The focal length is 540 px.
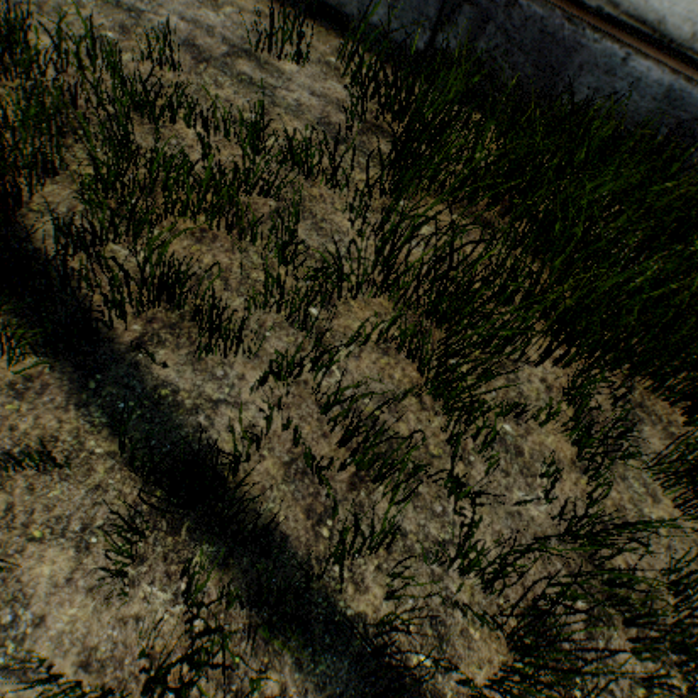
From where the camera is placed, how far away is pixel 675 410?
271 centimetres

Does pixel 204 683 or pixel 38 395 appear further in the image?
pixel 38 395

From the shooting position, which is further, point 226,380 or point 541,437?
point 541,437

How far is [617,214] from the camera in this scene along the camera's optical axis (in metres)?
2.76

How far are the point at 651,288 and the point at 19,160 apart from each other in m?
2.97

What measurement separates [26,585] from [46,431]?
489mm

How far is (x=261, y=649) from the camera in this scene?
5.48 ft

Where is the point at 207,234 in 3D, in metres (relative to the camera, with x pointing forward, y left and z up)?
(2.54, 0.66, 0.54)

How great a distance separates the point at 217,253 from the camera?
8.17 ft

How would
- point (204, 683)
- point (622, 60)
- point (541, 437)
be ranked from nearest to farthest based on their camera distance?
point (204, 683), point (541, 437), point (622, 60)

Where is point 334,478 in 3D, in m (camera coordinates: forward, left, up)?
(2.04, 0.05, -0.48)

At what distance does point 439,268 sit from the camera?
2.62 m

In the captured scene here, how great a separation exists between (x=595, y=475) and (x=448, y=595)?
84cm

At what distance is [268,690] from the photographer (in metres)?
1.62

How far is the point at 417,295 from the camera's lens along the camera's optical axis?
254cm

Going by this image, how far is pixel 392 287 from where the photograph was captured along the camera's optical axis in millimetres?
2545

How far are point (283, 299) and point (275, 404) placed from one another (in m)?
0.47

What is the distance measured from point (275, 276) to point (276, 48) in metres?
1.81

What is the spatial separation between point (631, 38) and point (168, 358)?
10.5 feet

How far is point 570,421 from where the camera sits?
2326 millimetres

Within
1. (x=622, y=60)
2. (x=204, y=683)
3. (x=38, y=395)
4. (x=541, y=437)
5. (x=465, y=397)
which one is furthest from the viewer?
(x=622, y=60)

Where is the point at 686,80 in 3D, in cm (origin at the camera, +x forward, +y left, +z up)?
(314, -199, 158)

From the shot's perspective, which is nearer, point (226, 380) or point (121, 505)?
point (121, 505)
